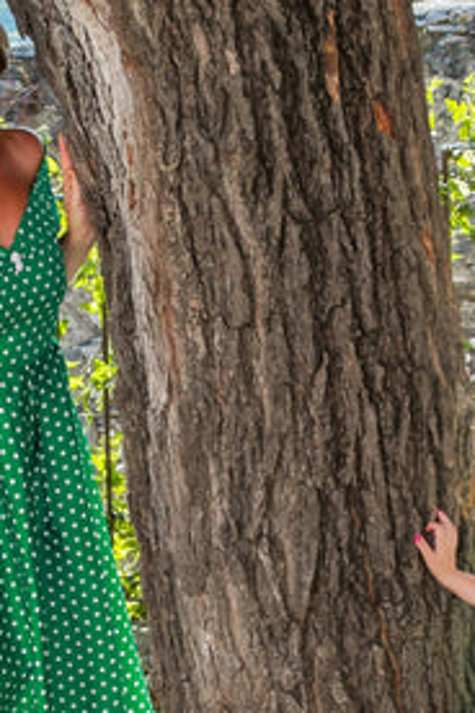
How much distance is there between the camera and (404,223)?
2685 mm

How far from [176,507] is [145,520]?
104 millimetres

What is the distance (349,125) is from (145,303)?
440 mm

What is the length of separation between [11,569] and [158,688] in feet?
1.10

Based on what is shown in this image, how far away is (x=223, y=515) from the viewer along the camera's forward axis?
2689mm

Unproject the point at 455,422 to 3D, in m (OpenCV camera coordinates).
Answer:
(0.37, 0.11, 2.78)

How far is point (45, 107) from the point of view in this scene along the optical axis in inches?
398

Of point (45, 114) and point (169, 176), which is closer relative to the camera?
point (169, 176)

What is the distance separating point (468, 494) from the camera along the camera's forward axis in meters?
2.79

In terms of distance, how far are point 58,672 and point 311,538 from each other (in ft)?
2.06

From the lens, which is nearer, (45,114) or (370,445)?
(370,445)

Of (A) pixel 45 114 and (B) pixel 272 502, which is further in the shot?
(A) pixel 45 114

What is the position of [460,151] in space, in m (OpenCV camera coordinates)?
(0.76, -0.70, 5.68)

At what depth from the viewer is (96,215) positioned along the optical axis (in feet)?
9.18

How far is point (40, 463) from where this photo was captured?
300cm

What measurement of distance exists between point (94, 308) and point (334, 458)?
10.1ft

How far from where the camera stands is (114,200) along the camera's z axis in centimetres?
275

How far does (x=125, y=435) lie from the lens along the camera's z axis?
9.33 ft

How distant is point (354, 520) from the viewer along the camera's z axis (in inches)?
105

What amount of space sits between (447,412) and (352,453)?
20 centimetres

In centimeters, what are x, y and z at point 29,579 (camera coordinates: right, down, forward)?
(-37, 39, 290)
